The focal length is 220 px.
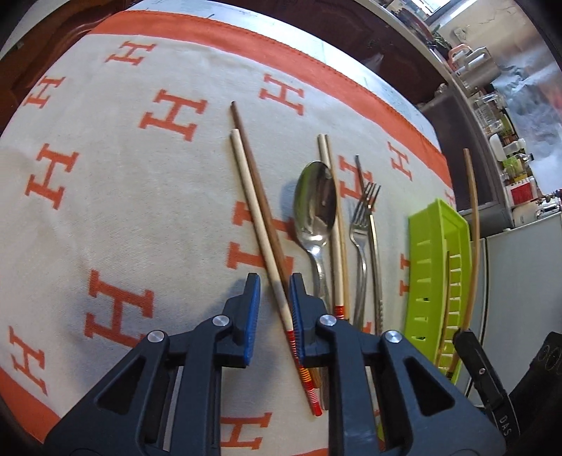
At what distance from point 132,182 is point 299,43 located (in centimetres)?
30.0

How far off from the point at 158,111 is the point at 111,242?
0.341 feet

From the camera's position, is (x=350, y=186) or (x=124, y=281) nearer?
(x=124, y=281)

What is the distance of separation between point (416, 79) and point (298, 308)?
42.14 inches

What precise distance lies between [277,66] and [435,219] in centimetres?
24.0

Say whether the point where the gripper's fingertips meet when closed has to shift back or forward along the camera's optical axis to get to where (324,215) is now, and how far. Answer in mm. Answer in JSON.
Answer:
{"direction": "forward", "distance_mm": 19}

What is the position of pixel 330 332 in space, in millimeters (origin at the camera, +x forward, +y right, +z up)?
(72, 21, -42)

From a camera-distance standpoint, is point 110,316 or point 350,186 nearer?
point 110,316

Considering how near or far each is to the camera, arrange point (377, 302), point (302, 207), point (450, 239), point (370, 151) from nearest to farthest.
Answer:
point (302, 207) < point (377, 302) < point (370, 151) < point (450, 239)

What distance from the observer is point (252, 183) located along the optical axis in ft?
0.486

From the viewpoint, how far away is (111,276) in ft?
0.325

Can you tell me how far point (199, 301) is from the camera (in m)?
0.118

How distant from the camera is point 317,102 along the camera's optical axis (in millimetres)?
205

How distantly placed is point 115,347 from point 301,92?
27.4cm

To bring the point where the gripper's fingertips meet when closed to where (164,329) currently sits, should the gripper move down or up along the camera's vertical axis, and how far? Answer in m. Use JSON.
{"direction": "down", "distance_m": 0.031}

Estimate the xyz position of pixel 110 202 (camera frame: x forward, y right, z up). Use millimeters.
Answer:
(108, -106, 11)

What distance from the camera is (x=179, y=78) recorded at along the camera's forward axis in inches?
5.82

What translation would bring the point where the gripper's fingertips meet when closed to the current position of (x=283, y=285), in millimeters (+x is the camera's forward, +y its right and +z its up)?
(10, 6, -9)

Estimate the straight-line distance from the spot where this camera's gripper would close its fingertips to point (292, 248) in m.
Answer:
0.029

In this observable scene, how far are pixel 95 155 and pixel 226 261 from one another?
0.123 metres

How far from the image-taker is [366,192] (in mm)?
197

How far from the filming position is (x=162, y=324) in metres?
0.105

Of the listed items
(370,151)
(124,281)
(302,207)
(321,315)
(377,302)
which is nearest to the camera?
(321,315)

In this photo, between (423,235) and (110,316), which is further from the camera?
(423,235)

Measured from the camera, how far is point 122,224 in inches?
4.31

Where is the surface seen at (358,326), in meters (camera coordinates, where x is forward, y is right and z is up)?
(0.156, 0.070, -0.090)

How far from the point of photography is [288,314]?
0.442 ft
